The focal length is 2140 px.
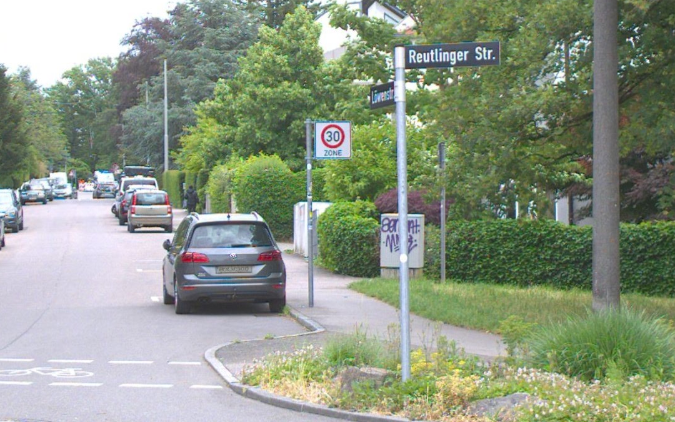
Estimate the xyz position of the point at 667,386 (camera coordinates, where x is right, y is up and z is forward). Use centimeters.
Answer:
(262, -138, 1709)

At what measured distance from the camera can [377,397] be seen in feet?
58.4

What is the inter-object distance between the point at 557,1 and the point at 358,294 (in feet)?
29.4

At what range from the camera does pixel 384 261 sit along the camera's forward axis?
44.1 m

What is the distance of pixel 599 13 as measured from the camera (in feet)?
94.8

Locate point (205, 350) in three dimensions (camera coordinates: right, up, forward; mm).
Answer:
(-1606, -1687, 26056)

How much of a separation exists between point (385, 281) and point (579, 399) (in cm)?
2241

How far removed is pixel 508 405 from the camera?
16.8 meters

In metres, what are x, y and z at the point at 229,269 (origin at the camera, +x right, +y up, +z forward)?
(-1.66, -0.91, 33.11)

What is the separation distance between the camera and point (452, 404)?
17130mm

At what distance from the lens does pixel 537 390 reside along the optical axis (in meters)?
16.9

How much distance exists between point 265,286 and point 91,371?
35.6ft

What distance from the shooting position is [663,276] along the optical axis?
42290 millimetres

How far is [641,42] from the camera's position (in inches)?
1130

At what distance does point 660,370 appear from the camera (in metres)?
18.5

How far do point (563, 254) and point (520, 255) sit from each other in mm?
865
